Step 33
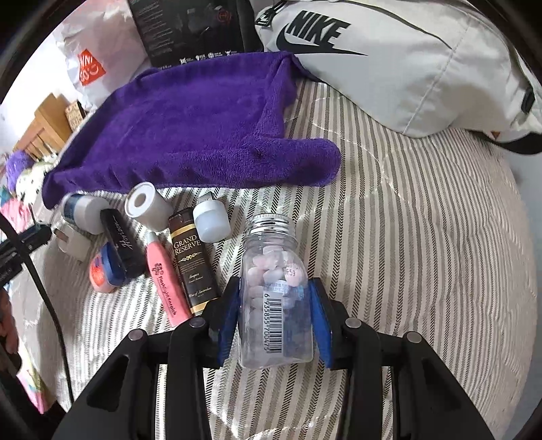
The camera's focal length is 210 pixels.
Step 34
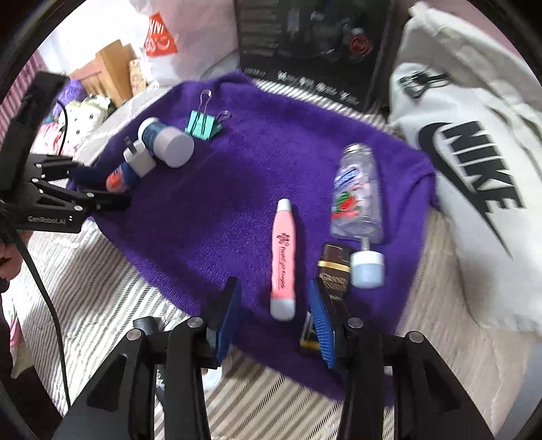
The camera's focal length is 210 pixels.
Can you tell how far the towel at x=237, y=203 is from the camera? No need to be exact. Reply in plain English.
Roughly 171 mm.
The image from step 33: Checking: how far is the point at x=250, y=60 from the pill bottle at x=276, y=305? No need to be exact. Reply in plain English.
My estimate is 286 mm.
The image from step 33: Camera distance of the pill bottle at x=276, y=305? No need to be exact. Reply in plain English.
90 mm from the camera.
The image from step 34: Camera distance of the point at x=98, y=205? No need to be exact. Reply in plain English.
Looks like 131 mm.
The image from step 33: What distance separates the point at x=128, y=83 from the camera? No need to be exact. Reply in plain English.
About 231 mm from the camera.
